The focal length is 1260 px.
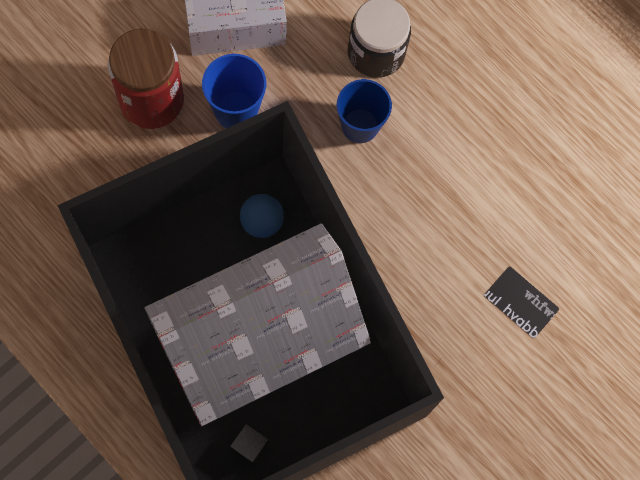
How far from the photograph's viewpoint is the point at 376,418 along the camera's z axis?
1584mm

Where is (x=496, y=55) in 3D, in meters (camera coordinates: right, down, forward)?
(0.242, -0.253, 1.725)

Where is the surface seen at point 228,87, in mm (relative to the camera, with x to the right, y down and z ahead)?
(-122, -203, 1677)

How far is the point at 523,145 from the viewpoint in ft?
5.551

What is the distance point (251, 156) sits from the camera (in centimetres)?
160.9

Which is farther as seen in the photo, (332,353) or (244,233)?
(244,233)

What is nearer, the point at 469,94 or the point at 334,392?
the point at 334,392

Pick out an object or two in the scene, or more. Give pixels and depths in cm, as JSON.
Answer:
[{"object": "jar", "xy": [146, 78], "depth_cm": 154.6}, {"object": "cup", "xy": [363, 109], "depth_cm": 169.1}]

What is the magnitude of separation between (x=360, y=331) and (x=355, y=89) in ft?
1.167

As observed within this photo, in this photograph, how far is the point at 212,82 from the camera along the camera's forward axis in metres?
1.633

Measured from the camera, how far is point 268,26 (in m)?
1.651

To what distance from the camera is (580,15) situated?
68.74 inches

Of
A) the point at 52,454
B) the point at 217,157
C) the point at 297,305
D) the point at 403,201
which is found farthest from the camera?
the point at 52,454

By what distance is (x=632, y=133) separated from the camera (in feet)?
5.586

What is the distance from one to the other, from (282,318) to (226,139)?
245mm

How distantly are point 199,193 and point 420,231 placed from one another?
294 millimetres

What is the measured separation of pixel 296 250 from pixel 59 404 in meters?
0.401

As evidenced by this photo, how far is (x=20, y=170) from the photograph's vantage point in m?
1.655
